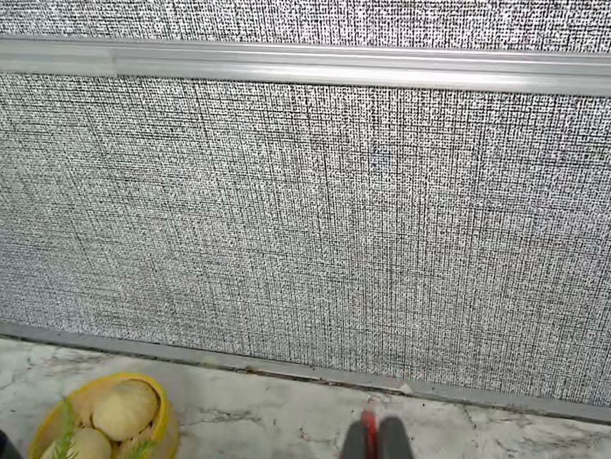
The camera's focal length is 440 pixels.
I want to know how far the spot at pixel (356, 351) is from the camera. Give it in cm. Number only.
69.8
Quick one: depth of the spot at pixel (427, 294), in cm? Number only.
59.6
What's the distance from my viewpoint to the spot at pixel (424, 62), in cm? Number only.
40.6
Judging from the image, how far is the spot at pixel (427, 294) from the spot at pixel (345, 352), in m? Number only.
0.179
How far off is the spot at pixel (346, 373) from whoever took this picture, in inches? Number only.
28.4
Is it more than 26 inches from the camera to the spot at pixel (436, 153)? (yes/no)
No
